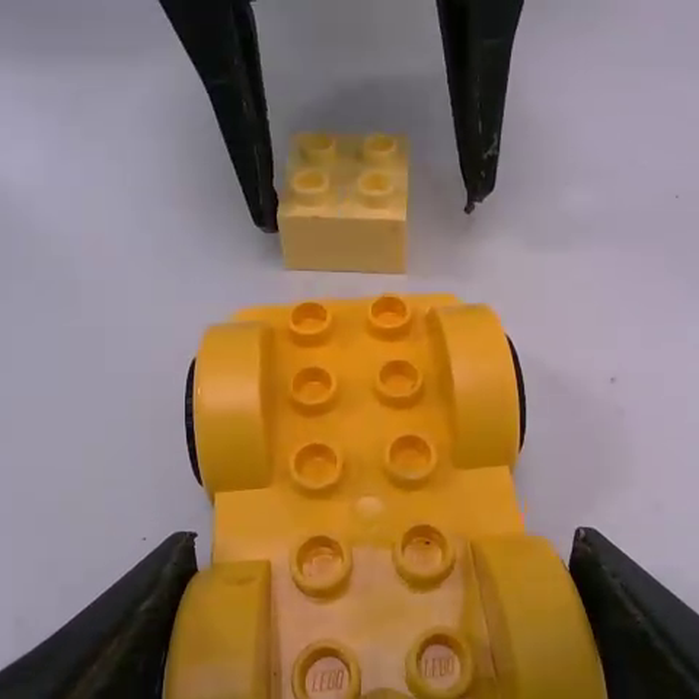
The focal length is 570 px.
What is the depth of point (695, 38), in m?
0.233
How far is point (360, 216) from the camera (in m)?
0.142
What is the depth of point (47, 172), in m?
0.181
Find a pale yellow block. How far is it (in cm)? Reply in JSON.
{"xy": [342, 238], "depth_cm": 14.6}
